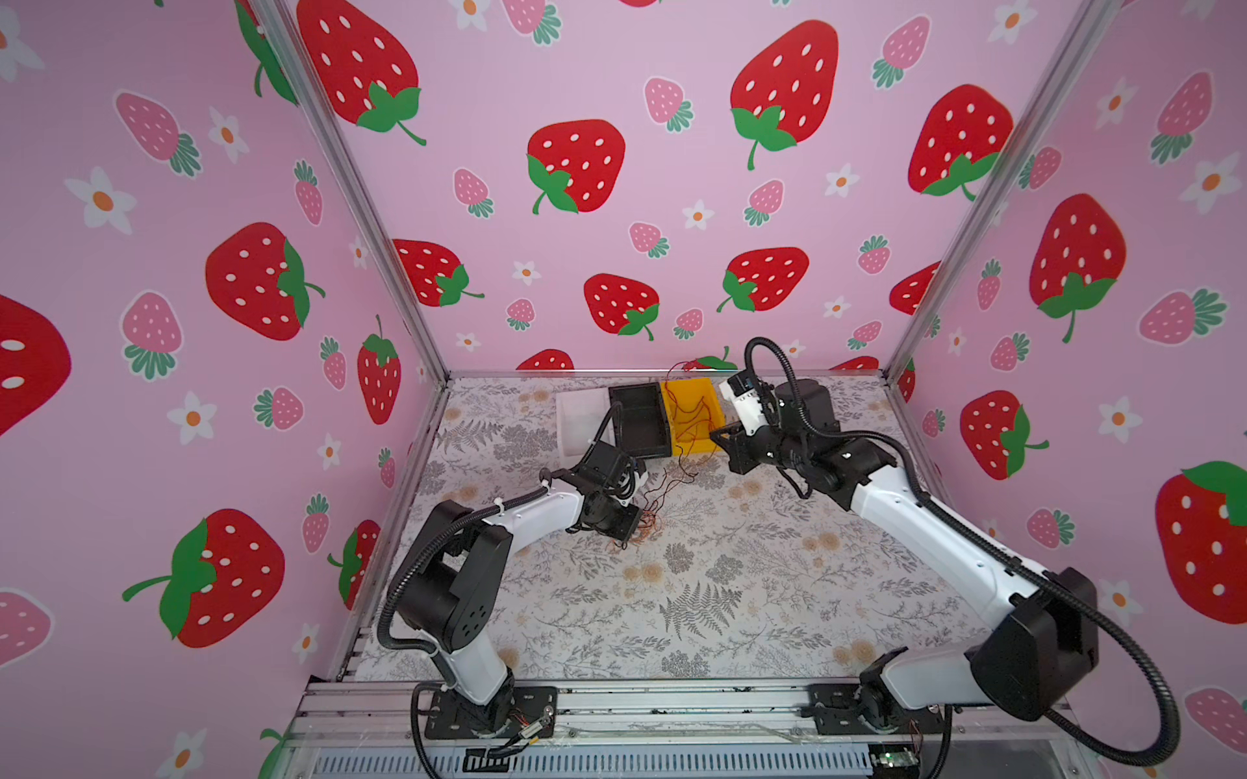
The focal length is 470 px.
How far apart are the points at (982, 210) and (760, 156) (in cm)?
44.9
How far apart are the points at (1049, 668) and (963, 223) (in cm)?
87.2
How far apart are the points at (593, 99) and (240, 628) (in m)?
0.964
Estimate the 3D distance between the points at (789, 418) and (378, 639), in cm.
50.6
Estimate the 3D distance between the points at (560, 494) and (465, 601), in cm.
20.1
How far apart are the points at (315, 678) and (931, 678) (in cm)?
93.2
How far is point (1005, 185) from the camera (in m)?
0.869
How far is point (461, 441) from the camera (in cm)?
109.8
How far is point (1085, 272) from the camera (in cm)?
72.4
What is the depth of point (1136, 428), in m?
0.653
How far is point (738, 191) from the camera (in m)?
0.915
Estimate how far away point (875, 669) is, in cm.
66.5
